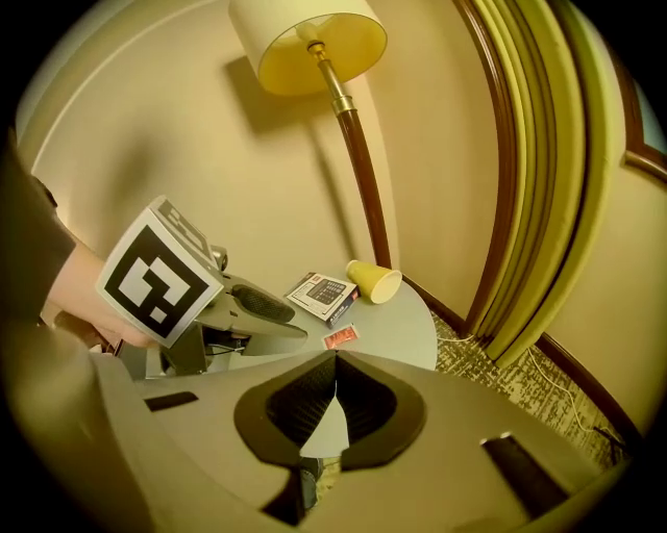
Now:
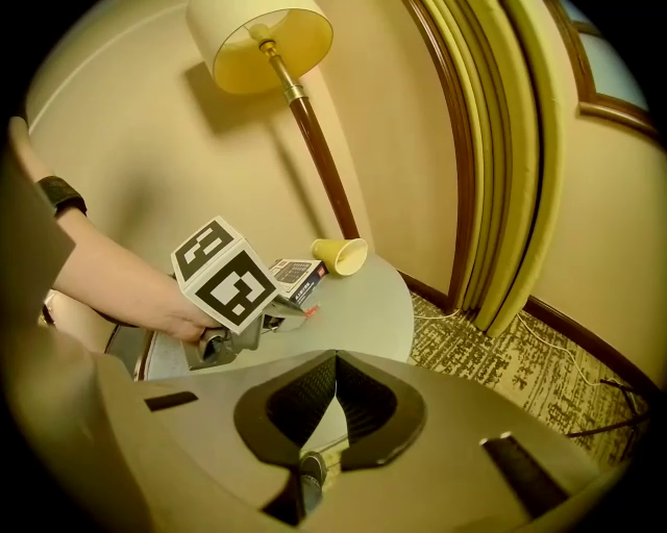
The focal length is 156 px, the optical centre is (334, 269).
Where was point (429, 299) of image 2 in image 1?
[447, 320]
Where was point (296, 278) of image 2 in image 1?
[331, 299]
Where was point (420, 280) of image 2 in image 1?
[441, 301]
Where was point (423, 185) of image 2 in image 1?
[459, 212]
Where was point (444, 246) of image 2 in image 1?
[470, 274]
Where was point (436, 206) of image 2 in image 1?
[469, 235]
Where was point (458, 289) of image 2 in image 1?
[476, 316]
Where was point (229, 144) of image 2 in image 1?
[269, 146]
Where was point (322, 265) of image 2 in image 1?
[356, 290]
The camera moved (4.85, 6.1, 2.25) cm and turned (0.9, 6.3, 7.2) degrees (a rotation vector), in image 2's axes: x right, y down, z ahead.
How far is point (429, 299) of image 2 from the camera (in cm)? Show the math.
Match in image 1: (447, 320)
Lens distortion: too large to triangulate
Depth ≈ 80.6 cm
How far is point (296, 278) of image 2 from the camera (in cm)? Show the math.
Match in image 1: (331, 299)
Lens distortion: small
Without the rotation = (331, 299) rotated by (-0.9, -6.3, -7.2) degrees = (318, 303)
Parallax in y = 303 - 278 = 25 px
Pixels from centre = 303 - 269 = 34 px
Depth = (focal length * move down - pixels from centre * move ahead) / parallax = (156 * 6.1 - 34 * 2.25) / 25 = (951.6 - 76.5) / 25 = 875.1 / 25 = 35.0 cm
